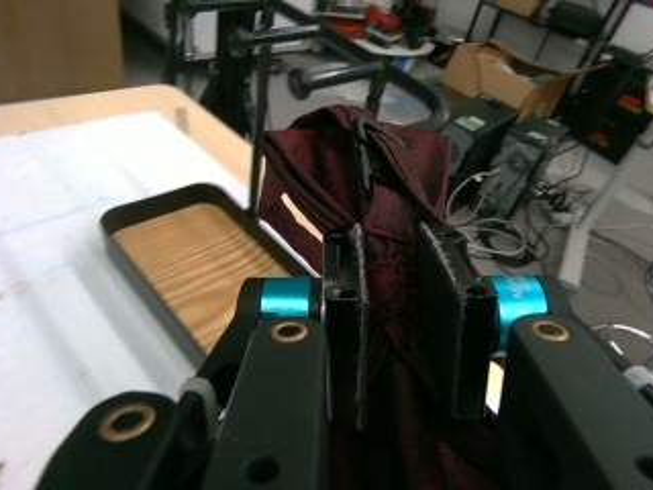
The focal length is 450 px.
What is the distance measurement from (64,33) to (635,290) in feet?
7.288

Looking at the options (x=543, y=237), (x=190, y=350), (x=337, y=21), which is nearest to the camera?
(x=190, y=350)

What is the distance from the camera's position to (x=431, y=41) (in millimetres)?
2835

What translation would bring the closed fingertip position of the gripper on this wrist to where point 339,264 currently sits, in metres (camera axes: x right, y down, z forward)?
(-0.011, -0.003, -0.023)

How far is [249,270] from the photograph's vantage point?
34.0cm

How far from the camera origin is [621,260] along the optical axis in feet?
5.449

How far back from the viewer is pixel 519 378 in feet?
0.212

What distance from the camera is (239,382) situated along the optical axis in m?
0.057

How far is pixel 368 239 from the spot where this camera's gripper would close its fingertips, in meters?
0.008

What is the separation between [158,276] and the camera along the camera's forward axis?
0.319 meters

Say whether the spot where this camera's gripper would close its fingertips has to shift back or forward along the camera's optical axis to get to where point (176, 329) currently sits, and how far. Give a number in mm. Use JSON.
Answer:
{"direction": "forward", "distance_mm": 166}

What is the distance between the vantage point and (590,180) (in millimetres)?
2092

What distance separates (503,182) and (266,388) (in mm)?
1655

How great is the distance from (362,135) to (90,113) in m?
0.494

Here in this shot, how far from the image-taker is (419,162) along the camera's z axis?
124 millimetres

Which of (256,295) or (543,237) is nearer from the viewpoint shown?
(256,295)

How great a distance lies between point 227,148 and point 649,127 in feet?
4.713

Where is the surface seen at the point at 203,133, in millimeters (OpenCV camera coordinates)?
(-145, -131, 528)

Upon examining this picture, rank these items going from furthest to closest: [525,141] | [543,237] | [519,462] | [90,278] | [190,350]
[543,237] > [525,141] > [90,278] > [190,350] > [519,462]

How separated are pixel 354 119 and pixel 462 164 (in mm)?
1404

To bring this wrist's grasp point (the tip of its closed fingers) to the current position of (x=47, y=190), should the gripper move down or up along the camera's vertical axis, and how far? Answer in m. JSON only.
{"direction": "up", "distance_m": 0.051}

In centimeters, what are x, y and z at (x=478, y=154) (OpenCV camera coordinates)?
(51.0, -30.4, 146.5)

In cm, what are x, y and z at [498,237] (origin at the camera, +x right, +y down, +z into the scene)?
(62.9, -2.6, 159.2)

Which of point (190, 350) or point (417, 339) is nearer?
point (417, 339)

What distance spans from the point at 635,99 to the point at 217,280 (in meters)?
2.561

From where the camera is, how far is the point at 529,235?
1638 millimetres

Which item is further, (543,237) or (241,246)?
(543,237)
